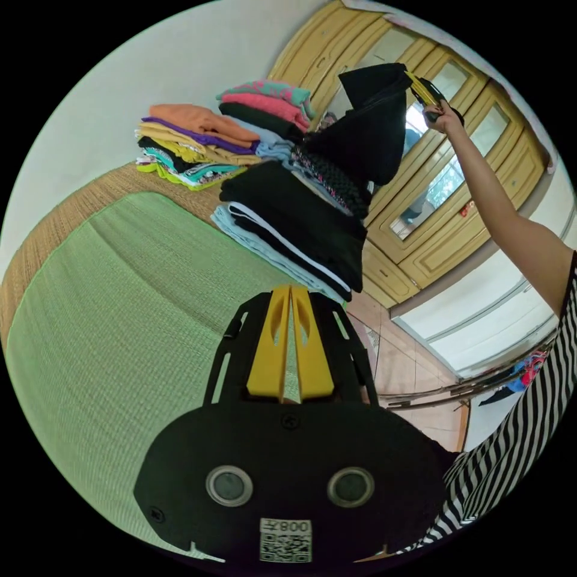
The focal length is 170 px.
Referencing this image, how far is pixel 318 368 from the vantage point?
0.070m

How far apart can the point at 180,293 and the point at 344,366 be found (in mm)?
319

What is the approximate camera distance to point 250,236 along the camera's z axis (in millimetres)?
389

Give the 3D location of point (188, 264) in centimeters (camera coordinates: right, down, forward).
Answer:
(-21.8, -6.1, 31.7)

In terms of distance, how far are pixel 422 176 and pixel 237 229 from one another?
36.53 inches

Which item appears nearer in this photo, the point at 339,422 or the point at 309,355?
the point at 339,422

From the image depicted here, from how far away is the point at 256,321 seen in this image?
0.091m

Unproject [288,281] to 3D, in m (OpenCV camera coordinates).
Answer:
(-0.007, -0.030, 0.417)

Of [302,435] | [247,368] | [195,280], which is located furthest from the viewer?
[195,280]

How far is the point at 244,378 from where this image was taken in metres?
0.065

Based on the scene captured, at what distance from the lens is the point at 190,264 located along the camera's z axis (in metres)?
0.319

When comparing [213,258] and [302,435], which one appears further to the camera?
[213,258]

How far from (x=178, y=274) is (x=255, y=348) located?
31.2 cm

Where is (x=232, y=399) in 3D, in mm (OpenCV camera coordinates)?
(-23, 42, 57)

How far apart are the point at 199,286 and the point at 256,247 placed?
6.59 inches

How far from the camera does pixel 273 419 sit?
0.047 meters

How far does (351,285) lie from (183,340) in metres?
0.381

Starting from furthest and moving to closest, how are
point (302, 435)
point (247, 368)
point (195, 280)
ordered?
point (195, 280), point (247, 368), point (302, 435)

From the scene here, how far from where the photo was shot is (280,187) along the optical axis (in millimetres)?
378

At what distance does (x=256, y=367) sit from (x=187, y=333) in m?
0.254

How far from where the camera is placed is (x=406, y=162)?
0.564m

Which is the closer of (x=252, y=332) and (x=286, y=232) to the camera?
(x=252, y=332)

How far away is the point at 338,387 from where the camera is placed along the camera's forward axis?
0.204 feet
